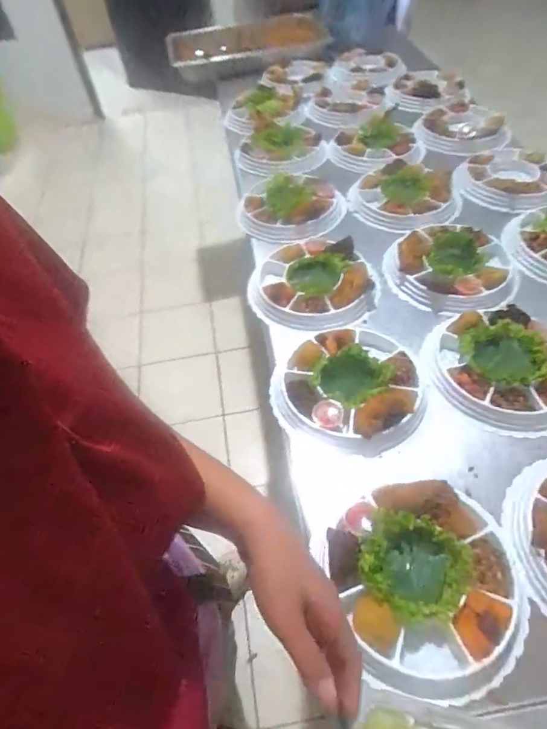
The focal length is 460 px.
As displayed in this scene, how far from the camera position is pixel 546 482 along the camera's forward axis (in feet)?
1.799

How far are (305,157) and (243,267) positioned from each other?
99.3cm

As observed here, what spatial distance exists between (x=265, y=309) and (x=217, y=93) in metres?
1.163

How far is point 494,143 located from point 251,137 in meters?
0.583

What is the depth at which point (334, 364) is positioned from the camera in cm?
67.5

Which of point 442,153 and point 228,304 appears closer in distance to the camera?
point 442,153

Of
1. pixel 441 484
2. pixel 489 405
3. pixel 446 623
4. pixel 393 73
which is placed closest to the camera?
pixel 446 623

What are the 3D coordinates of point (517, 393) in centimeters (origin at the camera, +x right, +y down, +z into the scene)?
(32.9, 3.9, 62.2)

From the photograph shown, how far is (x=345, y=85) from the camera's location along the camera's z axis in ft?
4.286

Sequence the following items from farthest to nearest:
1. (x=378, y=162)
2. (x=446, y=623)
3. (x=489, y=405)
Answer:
(x=378, y=162), (x=489, y=405), (x=446, y=623)

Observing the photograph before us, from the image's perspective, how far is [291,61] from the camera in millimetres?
1455

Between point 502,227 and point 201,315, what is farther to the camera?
point 201,315

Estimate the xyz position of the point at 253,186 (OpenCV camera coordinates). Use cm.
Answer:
(-4.7, -42.6, 110.1)

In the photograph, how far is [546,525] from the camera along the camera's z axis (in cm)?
50.6

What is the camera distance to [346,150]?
1089mm

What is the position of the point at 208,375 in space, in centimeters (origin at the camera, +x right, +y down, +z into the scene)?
(-26.4, 4.3, 187.7)

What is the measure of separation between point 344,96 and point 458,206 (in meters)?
0.580

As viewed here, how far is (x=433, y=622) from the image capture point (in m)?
0.466

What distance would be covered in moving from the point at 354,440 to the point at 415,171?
658 mm

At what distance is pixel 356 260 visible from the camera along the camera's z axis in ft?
2.686

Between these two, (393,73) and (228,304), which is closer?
(393,73)

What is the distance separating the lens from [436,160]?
3.645 feet

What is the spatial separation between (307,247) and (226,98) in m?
0.970
